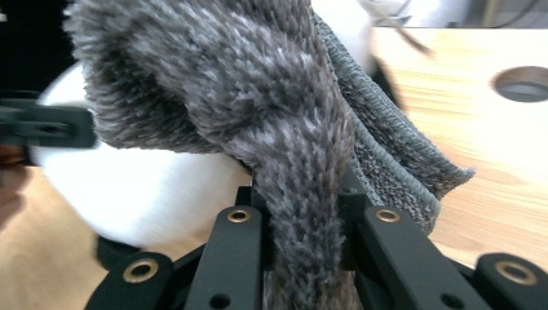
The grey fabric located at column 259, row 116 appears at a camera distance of 7.1 cm.
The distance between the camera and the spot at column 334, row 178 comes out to 7.2 cm.
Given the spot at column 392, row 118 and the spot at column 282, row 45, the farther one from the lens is the spot at column 392, row 118.
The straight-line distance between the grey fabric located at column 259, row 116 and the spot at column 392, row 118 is 9.8 cm.
